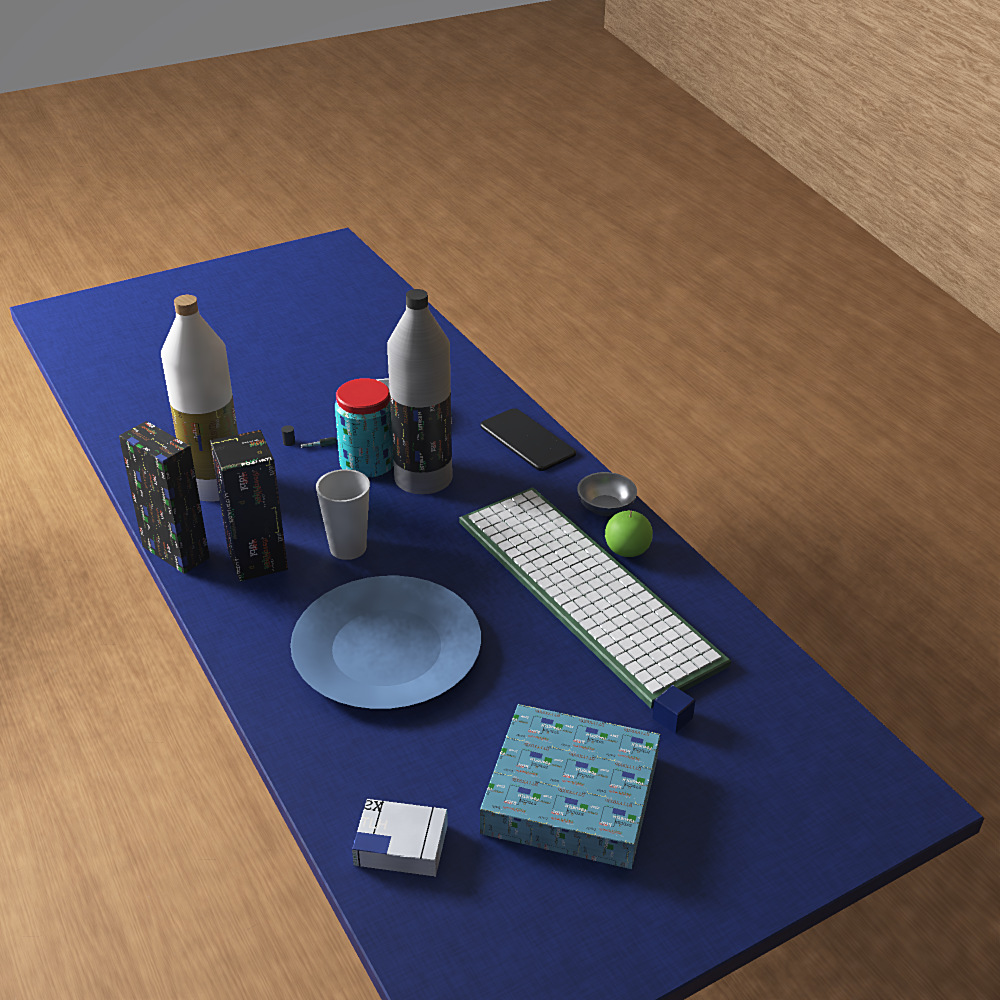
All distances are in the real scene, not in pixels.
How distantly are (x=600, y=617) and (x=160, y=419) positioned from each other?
0.828 m

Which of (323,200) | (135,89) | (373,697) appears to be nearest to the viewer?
(373,697)

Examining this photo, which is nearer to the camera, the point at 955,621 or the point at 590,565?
the point at 590,565

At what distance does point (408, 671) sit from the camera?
1594mm

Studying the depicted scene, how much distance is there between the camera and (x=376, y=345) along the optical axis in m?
2.226

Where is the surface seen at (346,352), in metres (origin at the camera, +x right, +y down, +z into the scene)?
(-0.267, -0.257, 2.207)

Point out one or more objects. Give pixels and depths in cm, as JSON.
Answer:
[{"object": "keyboard", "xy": [595, 596], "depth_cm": 168.8}]

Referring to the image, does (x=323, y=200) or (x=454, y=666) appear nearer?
(x=454, y=666)

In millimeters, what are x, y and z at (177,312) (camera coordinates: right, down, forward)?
(-436, -253, 1715)

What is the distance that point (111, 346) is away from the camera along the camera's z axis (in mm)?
2217

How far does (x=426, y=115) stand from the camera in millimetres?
5248

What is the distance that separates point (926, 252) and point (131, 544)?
2.684 meters

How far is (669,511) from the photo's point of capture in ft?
10.402

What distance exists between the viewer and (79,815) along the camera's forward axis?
2.417 meters

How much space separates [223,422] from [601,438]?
174.8 cm

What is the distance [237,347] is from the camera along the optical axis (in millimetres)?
2217

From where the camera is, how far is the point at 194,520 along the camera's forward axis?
1.715 metres

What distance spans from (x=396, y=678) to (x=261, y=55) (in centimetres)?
489.0
